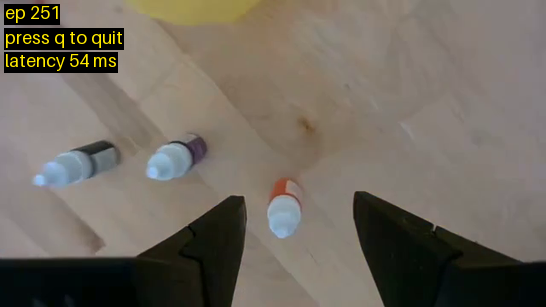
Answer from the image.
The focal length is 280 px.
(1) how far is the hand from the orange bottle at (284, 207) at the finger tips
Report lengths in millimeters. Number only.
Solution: 24
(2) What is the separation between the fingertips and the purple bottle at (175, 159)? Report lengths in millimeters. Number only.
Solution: 65
